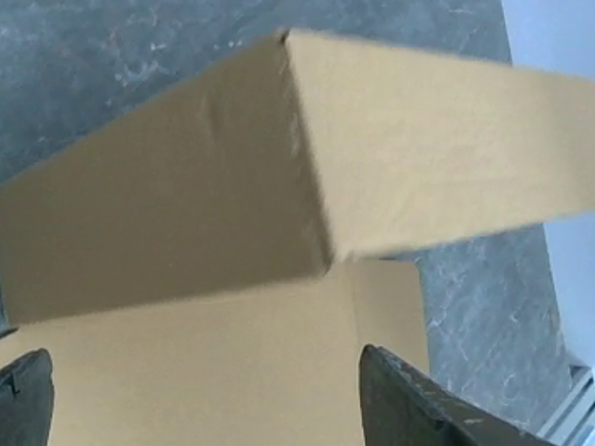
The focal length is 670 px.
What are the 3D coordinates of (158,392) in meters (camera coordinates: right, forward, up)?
(-0.073, 0.338, -0.089)

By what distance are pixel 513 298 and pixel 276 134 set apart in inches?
21.69

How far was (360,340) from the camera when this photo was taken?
476 mm

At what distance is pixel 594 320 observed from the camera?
774 mm

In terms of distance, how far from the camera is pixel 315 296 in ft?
1.453

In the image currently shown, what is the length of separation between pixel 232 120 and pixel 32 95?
0.169 meters

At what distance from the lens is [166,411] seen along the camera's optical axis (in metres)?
0.341

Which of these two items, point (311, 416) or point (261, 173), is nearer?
point (261, 173)

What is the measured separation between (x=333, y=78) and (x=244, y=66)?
23mm

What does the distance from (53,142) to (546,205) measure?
0.713 feet

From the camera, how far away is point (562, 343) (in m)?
0.747

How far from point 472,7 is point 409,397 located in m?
0.604

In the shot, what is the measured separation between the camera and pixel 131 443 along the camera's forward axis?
1.055 feet

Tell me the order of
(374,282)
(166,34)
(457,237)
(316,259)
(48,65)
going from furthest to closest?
1. (374,282)
2. (166,34)
3. (48,65)
4. (457,237)
5. (316,259)

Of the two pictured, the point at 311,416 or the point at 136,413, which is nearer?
the point at 136,413

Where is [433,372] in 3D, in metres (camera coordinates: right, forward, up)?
(0.109, 0.546, -0.122)

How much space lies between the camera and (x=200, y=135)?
18.6cm

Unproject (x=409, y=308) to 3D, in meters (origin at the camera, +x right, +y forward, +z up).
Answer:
(0.086, 0.525, -0.067)

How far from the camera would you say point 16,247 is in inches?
10.50

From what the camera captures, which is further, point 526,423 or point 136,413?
point 526,423

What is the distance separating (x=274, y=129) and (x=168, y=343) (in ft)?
0.685

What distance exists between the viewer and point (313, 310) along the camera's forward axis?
0.440m

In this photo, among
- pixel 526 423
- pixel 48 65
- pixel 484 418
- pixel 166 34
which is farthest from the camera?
pixel 526 423
